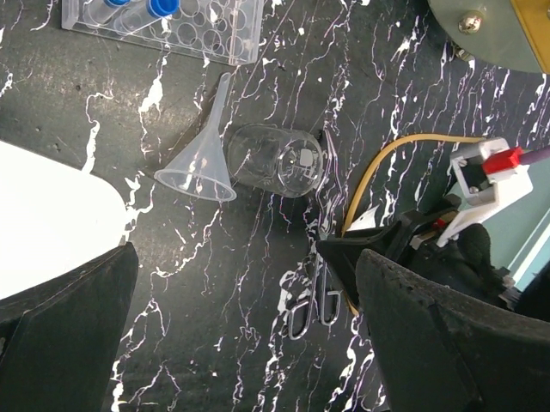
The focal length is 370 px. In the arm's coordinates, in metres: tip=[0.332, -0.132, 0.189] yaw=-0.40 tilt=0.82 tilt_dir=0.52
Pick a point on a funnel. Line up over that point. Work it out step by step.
Funnel: at (193, 173)
Going straight down, the gripper lands at: (126, 186)
Gap right in the picture ≈ 0.041 m
Gap up in the picture ≈ 0.011 m
Picture right, in the arm's axes = (cos(yaw), sin(yaw)) = (cos(-0.40), sin(-0.40)) = (0.921, -0.389)
Picture up, in the arm's axes = (-sin(yaw), cos(yaw)) = (0.389, 0.921)
Move = gap right × picture right + gap up × picture up = 0.041 × (0.921, -0.389) + 0.011 × (0.389, 0.921) = (0.042, -0.006) m
Target = tip + move = (0.332, -0.132) + (0.042, -0.006) = (0.374, -0.138) m
Distance to move = √(0.042² + (-0.006)²) = 0.042 m
Lined up before the move (within 0.02 m)? 0.042 ≥ 0.02, so no
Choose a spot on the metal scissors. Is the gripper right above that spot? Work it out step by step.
Metal scissors: at (318, 298)
Going straight down, the gripper lands at: (126, 186)
Gap right in the picture ≈ 0.210 m
Gap up in the picture ≈ -0.155 m
Picture right, in the arm's axes = (cos(yaw), sin(yaw)) = (cos(-0.40), sin(-0.40)) = (0.921, -0.389)
Picture up, in the arm's axes = (-sin(yaw), cos(yaw)) = (0.389, 0.921)
Move = gap right × picture right + gap up × picture up = 0.210 × (0.921, -0.389) + (-0.155) × (0.389, 0.921) = (0.133, -0.224) m
Target = tip + move = (0.332, -0.132) + (0.133, -0.224) = (0.465, -0.356) m
Distance to move = √(0.133² + (-0.224)²) = 0.261 m
Lined up (within 0.02 m)? 0.261 ≥ 0.02, so no
